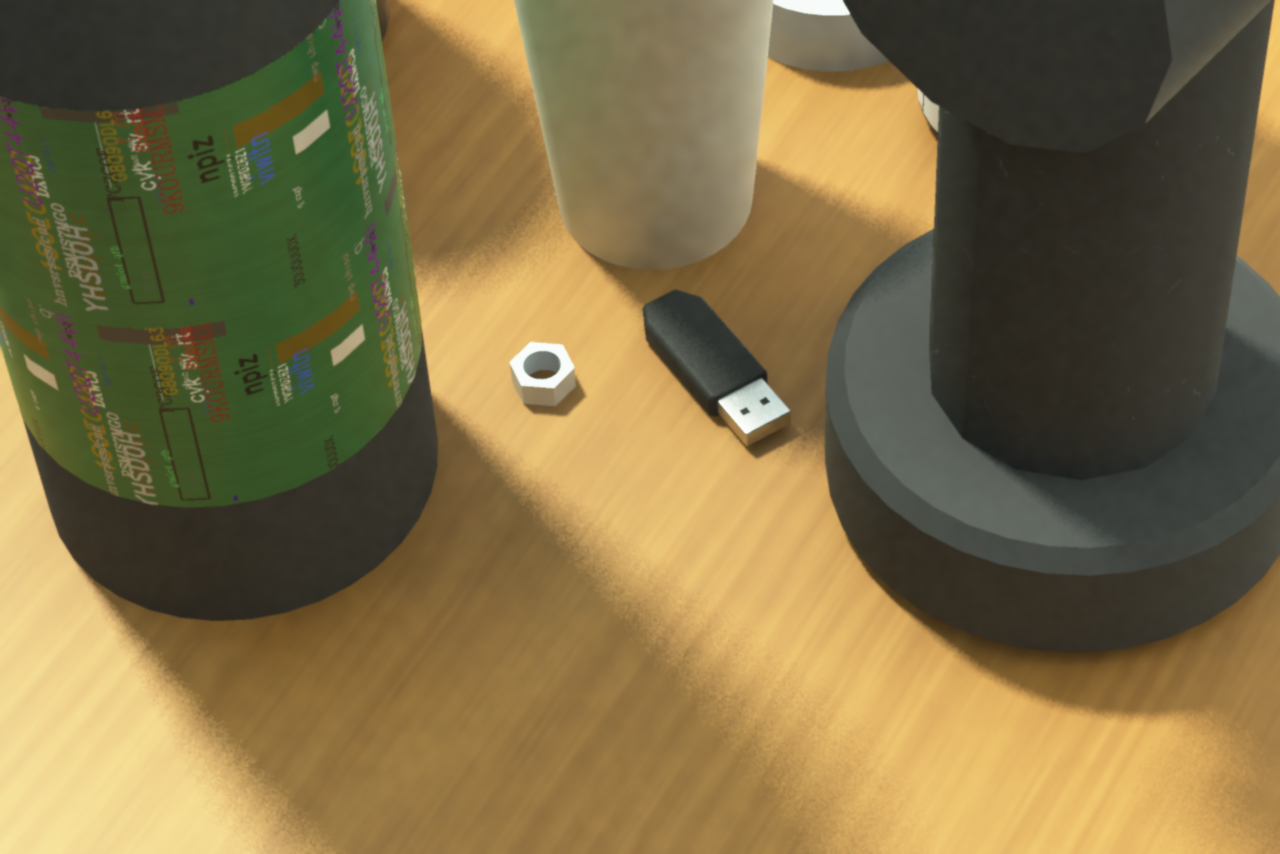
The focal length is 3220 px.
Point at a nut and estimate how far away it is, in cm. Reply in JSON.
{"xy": [542, 361], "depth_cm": 73.4}
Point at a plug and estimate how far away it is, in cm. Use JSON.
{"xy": [713, 365], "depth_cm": 72.6}
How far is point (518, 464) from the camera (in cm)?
71.9
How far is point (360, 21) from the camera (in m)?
0.604
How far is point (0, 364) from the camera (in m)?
0.745
